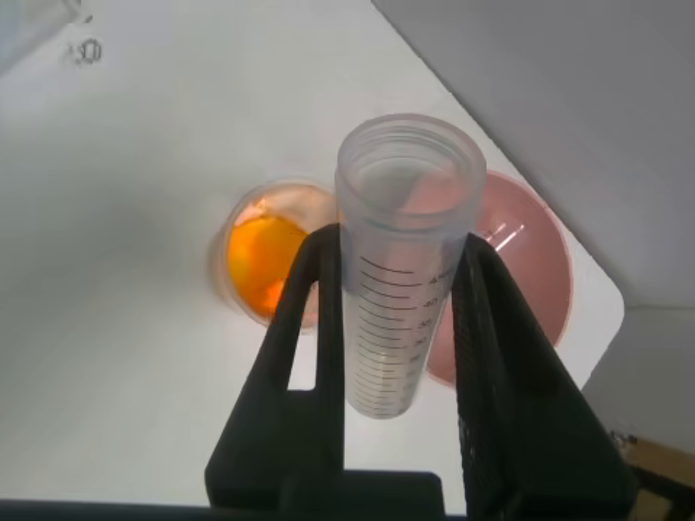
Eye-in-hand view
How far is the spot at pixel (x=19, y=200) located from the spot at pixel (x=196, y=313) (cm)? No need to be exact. Straight line: 13 cm.
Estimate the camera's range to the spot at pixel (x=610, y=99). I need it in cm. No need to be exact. Depth: 30 cm.
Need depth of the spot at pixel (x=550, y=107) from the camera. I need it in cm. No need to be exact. The camera is 34 cm from the spot at pixel (x=550, y=107).
